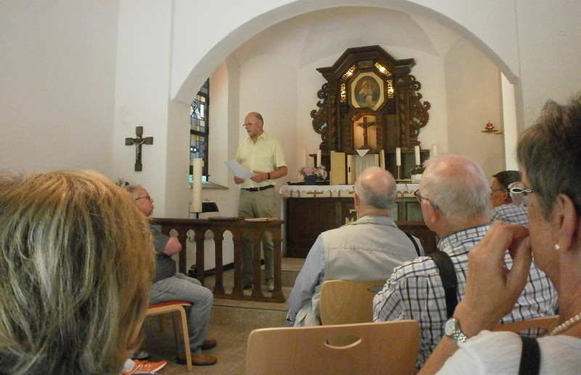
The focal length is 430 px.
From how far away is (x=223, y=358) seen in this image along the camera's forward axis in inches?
123

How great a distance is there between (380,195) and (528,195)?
137cm

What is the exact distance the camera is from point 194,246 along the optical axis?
5.25 m

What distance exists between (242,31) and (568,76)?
2.94 m

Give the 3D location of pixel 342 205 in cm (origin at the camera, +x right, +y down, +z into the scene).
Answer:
(78, 27, 639)

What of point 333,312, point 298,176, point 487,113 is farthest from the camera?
point 298,176

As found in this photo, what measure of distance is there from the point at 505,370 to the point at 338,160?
21.4 ft

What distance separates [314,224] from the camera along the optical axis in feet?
21.2

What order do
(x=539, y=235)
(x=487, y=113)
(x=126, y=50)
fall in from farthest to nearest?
(x=487, y=113), (x=126, y=50), (x=539, y=235)

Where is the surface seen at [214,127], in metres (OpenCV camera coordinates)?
(-1.12, -0.88, 6.29)

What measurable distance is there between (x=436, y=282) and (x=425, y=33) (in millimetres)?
6475

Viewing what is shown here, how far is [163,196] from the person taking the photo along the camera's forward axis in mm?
4332

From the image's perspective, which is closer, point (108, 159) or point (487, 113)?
point (108, 159)

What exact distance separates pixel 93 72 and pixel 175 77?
78cm

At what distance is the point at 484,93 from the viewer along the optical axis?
20.4 feet

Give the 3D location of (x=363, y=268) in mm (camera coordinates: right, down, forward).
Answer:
(332, 368, 1947)

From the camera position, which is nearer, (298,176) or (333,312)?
(333,312)

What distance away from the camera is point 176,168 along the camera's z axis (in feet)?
14.7

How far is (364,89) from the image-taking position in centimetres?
752

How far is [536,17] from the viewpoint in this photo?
3.51 meters

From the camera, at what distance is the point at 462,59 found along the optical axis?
6.59m

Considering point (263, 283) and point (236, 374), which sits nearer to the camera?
point (236, 374)

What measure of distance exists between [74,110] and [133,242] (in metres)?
3.84
